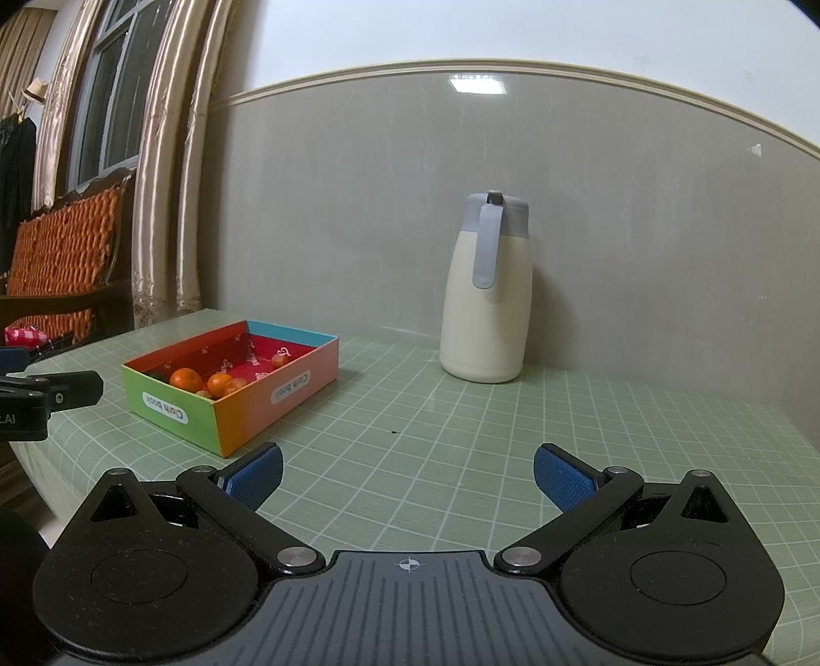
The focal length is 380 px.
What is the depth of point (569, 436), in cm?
40.4
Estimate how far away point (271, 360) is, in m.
0.52
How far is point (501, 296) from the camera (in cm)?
49.6
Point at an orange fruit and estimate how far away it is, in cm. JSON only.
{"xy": [183, 378], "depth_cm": 38.2}
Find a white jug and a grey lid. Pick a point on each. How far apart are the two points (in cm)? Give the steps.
White jug: at (488, 294), depth ≈ 49.6 cm
Grey lid: at (516, 209), depth ≈ 47.8 cm
Difference across the image ≈ 12.4 cm
Depth difference = 49.6 − 47.8 = 1.8 cm
Distance = √(difference across the image² + depth difference²) = √(12.4² + 1.8²) = 12.5 cm
